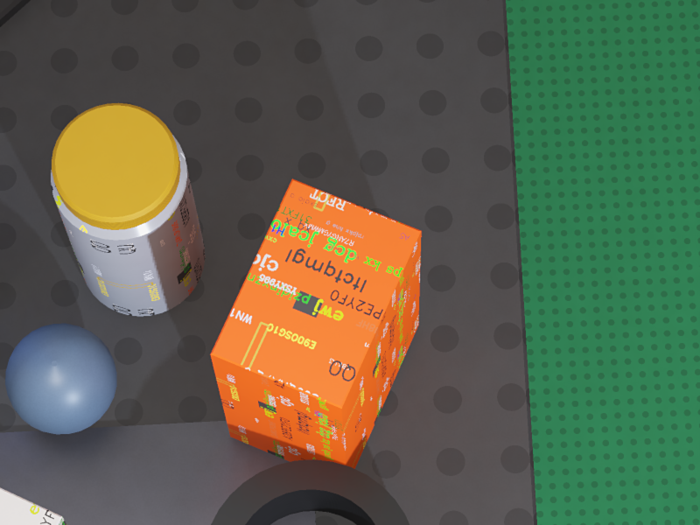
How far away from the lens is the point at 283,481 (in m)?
1.290

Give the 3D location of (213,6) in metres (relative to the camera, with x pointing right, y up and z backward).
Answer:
(-0.075, 0.140, -1.427)

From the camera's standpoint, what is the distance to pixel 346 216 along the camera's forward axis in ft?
4.005

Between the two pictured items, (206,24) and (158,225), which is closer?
(158,225)

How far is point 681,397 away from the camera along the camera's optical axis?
2219mm

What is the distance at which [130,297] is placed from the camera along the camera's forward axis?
133.4 cm

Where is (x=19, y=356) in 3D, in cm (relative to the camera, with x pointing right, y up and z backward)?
(-16.7, -4.7, -131.2)

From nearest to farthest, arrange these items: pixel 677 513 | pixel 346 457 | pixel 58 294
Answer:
pixel 346 457
pixel 58 294
pixel 677 513

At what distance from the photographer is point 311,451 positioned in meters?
1.299

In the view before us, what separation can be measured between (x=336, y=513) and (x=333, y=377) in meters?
0.154

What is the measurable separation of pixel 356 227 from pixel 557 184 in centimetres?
107.8

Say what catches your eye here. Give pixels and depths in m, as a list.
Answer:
- ball (60, 379): 1.301 m
- jar (128, 208): 1.231 m

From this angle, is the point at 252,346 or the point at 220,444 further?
the point at 220,444

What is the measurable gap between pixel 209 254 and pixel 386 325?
18.0 centimetres

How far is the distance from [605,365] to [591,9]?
0.332 metres

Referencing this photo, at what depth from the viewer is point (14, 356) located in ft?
4.318

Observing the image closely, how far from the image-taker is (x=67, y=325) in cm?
132.5

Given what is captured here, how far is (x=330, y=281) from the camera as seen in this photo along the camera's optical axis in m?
1.211
